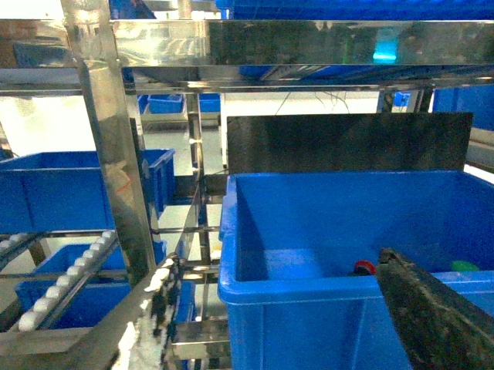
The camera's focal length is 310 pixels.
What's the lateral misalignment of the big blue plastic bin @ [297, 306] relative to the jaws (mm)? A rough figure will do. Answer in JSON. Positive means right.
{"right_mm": 31}
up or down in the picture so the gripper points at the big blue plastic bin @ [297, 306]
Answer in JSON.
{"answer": "down"}
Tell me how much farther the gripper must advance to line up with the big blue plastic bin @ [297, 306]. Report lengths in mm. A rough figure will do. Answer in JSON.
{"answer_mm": 118}
